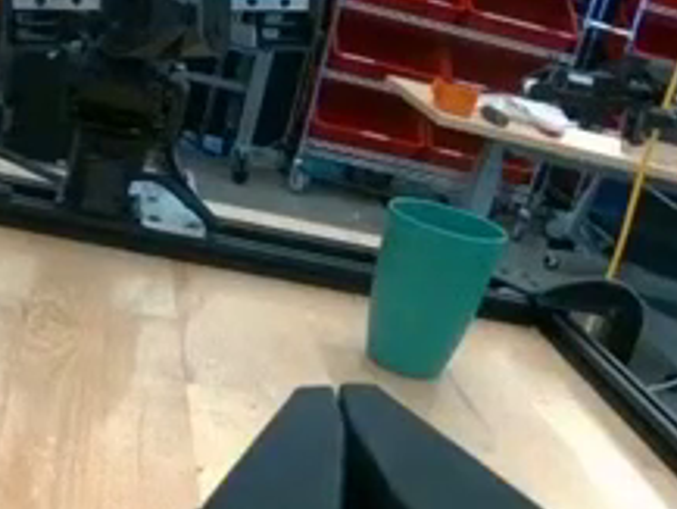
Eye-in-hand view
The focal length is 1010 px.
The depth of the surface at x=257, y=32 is 0.607 m.
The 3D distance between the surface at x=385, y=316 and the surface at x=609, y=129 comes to 2.444 m.
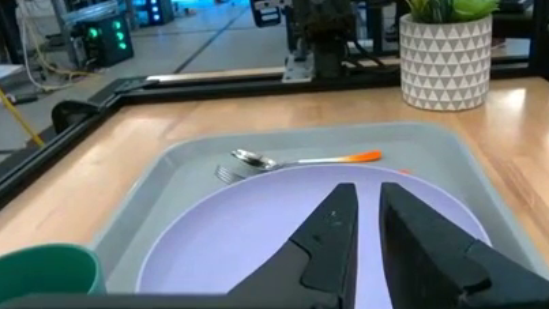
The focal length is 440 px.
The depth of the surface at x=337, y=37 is 0.728 m.
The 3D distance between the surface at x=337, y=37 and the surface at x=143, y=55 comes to 4.124 m.
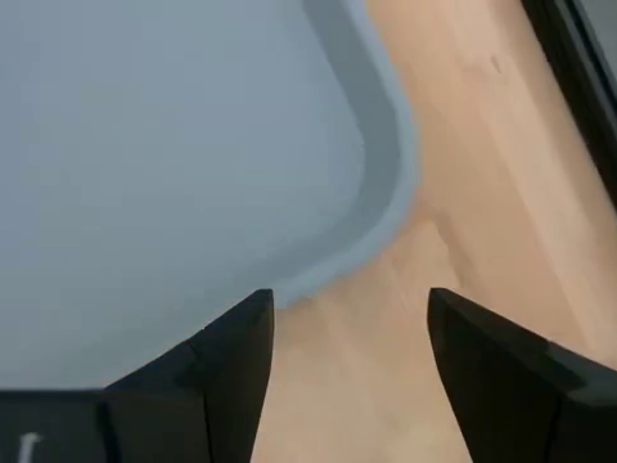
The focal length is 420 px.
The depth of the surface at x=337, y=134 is 0.217 m.
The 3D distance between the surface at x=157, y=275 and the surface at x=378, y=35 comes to 0.173 m.
